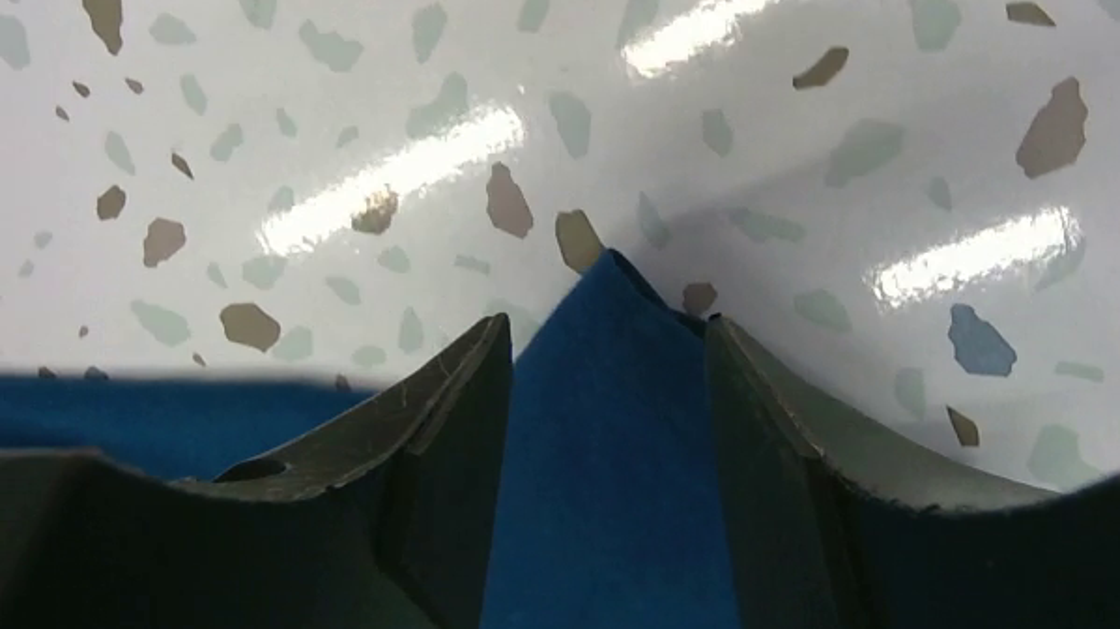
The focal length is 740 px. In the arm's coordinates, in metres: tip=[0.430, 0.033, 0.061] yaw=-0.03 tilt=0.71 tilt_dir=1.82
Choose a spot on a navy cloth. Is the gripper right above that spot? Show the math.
Navy cloth: pixel (608, 586)
Where the gripper would land: (645, 288)
Offset right in the image ~ -0.010 m
Offset up in the image ~ -0.087 m
Image right, in the arm's axes = (cos(yaw), sin(yaw)) = (cos(-0.03), sin(-0.03)) = (1.000, -0.030)
Image up, in the arm's axes = (-sin(yaw), cos(yaw)) = (0.030, 1.000)
Move = offset right * image right + offset up * image up = -0.010 * (1.000, -0.030) + (-0.087) * (0.030, 1.000) = (-0.013, -0.087) m
New position = tip + move = (0.430, 0.033) + (-0.013, -0.087) = (0.417, -0.054) m
Length of the move = sqrt((-0.013)**2 + (-0.087)**2) = 0.088 m
Lined up (within 0.02 m)? 0.088 >= 0.02, so no
